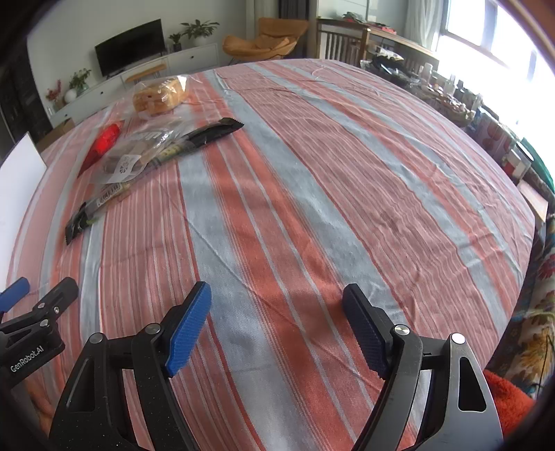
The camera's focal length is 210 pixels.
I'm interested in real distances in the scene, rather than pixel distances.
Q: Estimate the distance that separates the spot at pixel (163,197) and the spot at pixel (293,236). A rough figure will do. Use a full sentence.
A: The distance from the spot at pixel (163,197) to the spot at pixel (293,236) is 119 mm.
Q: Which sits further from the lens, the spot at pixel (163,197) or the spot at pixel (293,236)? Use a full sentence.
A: Between the spot at pixel (293,236) and the spot at pixel (163,197), the one lying at greater depth is the spot at pixel (163,197).
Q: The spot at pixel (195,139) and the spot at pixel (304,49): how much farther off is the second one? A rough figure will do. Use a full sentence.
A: The spot at pixel (304,49) is farther from the camera than the spot at pixel (195,139) by 1656 mm.
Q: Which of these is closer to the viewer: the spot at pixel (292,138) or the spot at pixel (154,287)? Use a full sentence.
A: Of the spot at pixel (292,138) and the spot at pixel (154,287), the one in front from the camera's view is the spot at pixel (154,287).
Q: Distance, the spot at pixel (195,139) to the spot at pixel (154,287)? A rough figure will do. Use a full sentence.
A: Measured point to point, the spot at pixel (195,139) and the spot at pixel (154,287) are 156 mm apart.
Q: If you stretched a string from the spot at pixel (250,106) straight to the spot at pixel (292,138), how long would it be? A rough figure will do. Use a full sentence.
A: The distance separating the spot at pixel (250,106) and the spot at pixel (292,138) is roughly 111 mm.
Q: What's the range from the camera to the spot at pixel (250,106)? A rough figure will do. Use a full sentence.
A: The scene depth at the spot at pixel (250,106) is 272 mm.
